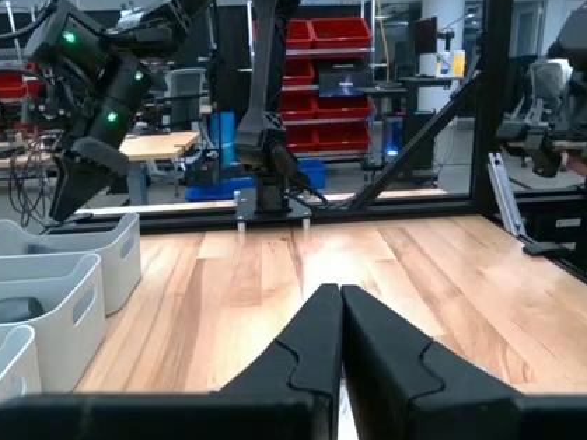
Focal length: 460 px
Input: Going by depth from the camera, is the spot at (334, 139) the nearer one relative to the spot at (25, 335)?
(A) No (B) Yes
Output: A
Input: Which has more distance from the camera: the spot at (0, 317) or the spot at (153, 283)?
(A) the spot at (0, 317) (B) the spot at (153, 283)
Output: B
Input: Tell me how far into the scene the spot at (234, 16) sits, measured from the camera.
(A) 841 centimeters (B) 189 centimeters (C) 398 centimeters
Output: C
